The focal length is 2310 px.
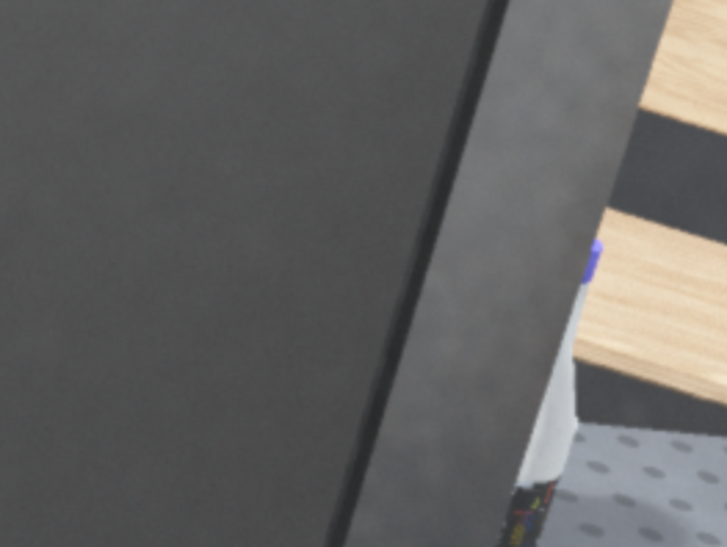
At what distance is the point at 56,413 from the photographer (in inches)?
22.35

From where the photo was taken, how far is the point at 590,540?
1.338 metres

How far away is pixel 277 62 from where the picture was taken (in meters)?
0.526

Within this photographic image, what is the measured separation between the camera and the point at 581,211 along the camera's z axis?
0.826 meters

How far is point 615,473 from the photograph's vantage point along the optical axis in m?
1.433

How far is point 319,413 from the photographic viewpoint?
1.798 feet
